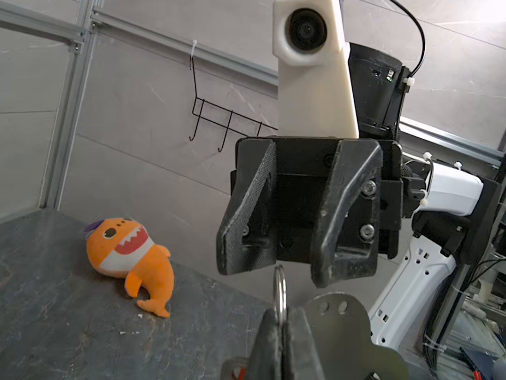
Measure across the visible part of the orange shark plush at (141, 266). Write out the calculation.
Real size ≈ 21.5 cm
Opposite edges: (91, 223), (171, 292)
Apparent size = √((171 - 91)² + (292 - 223)²) = 106 px
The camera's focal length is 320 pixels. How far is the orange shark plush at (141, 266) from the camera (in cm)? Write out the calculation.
Depth = focal length × real size / apparent size = 320 × 21.5 / 106 = 64.9 cm
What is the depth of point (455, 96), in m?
0.70
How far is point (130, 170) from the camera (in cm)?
82.5
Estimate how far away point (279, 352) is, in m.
0.08
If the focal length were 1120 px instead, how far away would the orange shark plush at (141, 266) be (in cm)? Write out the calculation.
Depth = focal length × real size / apparent size = 1120 × 21.5 / 106 = 227.2 cm
